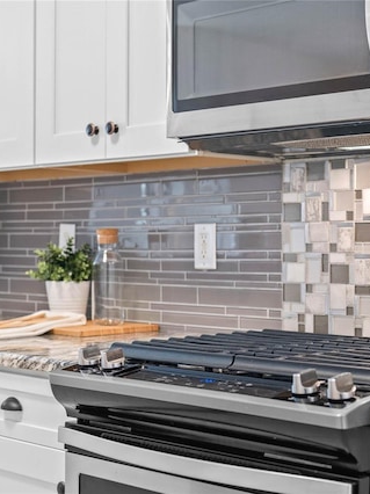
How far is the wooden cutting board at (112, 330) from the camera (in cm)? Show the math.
Opposite edges: (52, 329), (160, 328)
Real size ≈ 30.5 cm
Size in pixels = √((160 - 52)² + (329 - 328)²) = 108 px
Focal length ≈ 960 px
Depth = focal length × real size / size in pixels = 960 × 30.5 / 108 = 271.1 cm
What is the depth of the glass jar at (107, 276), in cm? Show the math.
Opposite edges: (107, 227), (107, 325)
Real size ≈ 30.7 cm
Size in pixels = 325 - 227 = 98 px
Depth = focal length × real size / size in pixels = 960 × 30.7 / 98 = 300.7 cm
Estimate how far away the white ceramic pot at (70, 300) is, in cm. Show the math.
Opposite edges: (46, 295), (89, 295)
Real size ≈ 13.5 cm
Size in pixels = 89 - 46 = 43 px
Depth = focal length × real size / size in pixels = 960 × 13.5 / 43 = 301.4 cm
